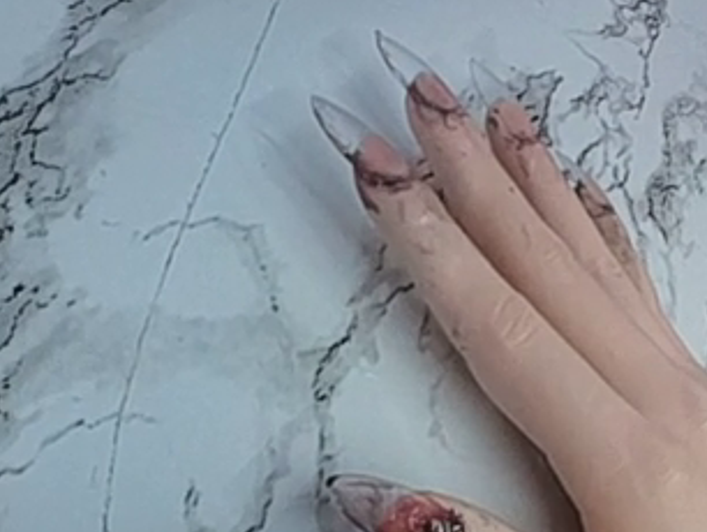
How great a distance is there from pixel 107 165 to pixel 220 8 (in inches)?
2.03

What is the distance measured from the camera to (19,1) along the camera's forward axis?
14.5 centimetres

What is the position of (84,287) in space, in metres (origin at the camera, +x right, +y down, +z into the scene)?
(-0.047, 0.004, 0.130)

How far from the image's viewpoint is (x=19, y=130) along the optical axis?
13.5 centimetres

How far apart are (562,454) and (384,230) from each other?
0.055 m

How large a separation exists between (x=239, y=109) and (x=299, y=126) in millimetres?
14

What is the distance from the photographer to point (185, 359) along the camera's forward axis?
0.135 meters

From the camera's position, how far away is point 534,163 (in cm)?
17.6

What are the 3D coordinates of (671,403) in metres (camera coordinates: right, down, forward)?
(0.065, 0.028, 0.149)

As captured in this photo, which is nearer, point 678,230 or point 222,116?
point 222,116

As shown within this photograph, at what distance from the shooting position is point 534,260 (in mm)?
158

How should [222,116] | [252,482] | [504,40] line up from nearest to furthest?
[252,482] → [222,116] → [504,40]

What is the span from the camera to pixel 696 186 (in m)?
0.246

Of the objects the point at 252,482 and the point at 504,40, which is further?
the point at 504,40

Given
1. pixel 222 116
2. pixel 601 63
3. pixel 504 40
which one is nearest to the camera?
pixel 222 116

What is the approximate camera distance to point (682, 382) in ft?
0.503

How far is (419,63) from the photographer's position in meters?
0.197

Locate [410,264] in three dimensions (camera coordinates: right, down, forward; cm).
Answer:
(1.1, 0.0, 14.9)

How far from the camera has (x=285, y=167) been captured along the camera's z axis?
0.162 m

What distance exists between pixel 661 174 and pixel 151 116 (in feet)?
0.536

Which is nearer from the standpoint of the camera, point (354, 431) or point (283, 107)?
point (354, 431)

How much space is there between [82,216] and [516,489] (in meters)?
0.103

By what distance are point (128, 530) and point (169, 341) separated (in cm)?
3.4
